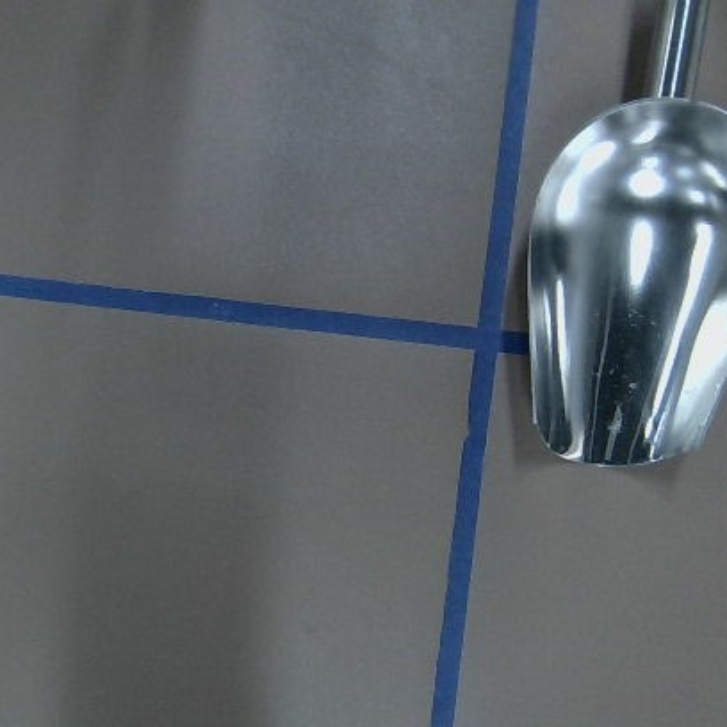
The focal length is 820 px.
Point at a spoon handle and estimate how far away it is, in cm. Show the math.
Location: (679, 34)
Edge pixels: (656, 44), (700, 51)
Span in the image = sqrt((700 - 656)^2 + (51 - 44)^2) = 45 px
Physical span ≈ 1.7 cm
Depth = focal length * physical span / span in the image = 820 * 1.7 / 45 = 31.0 cm
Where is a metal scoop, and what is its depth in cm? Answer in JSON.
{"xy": [656, 221], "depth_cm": 32.7}
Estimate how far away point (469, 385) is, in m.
0.368
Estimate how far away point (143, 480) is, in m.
0.376
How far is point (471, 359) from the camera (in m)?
0.369
